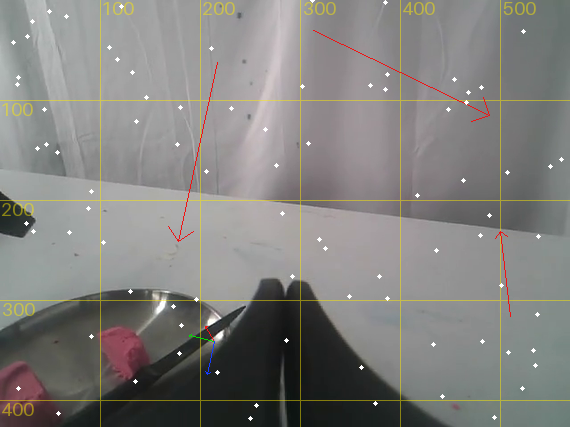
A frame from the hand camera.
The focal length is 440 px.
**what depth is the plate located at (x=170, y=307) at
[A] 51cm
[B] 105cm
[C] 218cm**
A

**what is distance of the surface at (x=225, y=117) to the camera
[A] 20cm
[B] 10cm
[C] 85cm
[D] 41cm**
C

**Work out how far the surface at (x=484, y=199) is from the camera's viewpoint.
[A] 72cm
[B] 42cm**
A

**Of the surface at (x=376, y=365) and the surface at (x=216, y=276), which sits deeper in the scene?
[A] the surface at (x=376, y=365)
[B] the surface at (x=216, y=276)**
B

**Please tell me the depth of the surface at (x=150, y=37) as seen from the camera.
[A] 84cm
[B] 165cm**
A

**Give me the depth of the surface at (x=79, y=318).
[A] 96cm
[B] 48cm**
B

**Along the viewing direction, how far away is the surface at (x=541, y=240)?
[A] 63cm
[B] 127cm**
A

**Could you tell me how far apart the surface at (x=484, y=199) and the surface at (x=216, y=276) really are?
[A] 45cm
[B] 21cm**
A

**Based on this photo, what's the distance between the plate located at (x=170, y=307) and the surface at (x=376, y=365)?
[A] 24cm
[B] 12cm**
A

